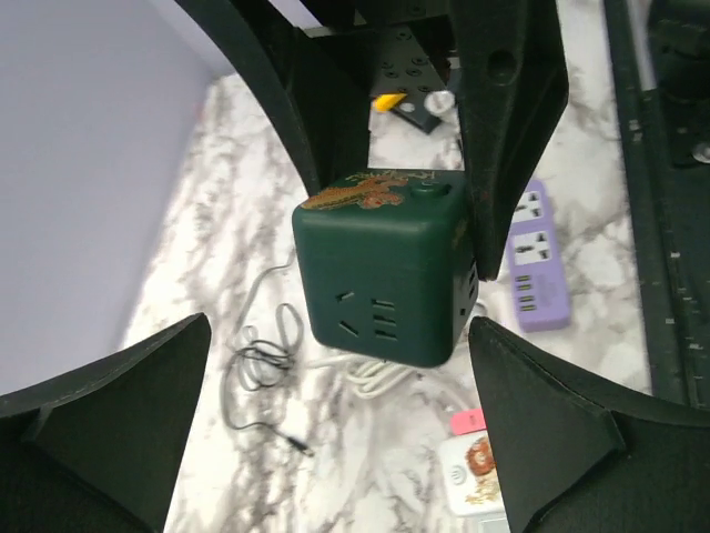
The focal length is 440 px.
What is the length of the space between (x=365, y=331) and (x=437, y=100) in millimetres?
476

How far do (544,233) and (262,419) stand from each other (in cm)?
38.7

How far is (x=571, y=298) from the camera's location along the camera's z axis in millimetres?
435

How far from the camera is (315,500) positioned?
1.514ft

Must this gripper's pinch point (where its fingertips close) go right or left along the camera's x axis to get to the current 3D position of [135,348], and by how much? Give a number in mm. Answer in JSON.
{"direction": "left", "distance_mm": 51}

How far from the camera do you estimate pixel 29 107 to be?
1.940 feet

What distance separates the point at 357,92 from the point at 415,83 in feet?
0.090

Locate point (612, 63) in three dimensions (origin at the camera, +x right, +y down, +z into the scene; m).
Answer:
(0.309, -0.253, 0.523)

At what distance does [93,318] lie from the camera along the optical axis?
664 millimetres

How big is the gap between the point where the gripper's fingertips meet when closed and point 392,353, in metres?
0.023

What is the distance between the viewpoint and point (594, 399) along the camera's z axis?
0.079 metres

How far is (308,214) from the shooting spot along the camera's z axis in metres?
0.146

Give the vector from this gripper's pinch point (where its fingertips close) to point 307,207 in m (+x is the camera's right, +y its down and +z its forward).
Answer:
(-0.011, -0.041, 0.000)

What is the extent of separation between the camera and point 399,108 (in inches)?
24.28

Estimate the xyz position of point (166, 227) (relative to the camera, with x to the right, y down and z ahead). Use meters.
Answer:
(-0.341, -0.080, 0.770)

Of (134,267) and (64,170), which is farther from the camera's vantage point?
(134,267)

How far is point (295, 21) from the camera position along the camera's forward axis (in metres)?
0.804

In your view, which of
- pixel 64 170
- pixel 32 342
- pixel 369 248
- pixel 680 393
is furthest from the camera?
pixel 64 170

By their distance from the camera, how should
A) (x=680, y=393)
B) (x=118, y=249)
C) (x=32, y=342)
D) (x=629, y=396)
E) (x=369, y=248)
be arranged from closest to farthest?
(x=629, y=396)
(x=369, y=248)
(x=680, y=393)
(x=32, y=342)
(x=118, y=249)

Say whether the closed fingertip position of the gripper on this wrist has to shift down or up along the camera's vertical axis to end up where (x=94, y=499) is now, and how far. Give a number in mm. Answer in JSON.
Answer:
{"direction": "down", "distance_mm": 26}

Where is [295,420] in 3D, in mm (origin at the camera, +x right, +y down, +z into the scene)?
(-74, 174, 510)

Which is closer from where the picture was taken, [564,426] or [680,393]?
[564,426]

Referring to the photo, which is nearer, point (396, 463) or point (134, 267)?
point (396, 463)

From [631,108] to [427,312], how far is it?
49.4 centimetres

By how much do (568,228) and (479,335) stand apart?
0.383 meters

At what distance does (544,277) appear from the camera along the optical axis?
16.71 inches

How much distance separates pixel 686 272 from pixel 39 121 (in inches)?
31.84
